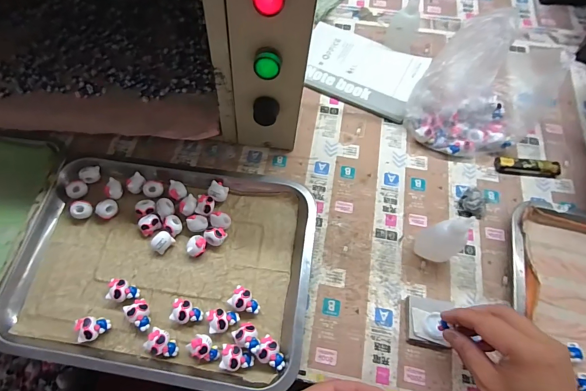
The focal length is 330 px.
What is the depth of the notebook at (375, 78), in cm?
53.0
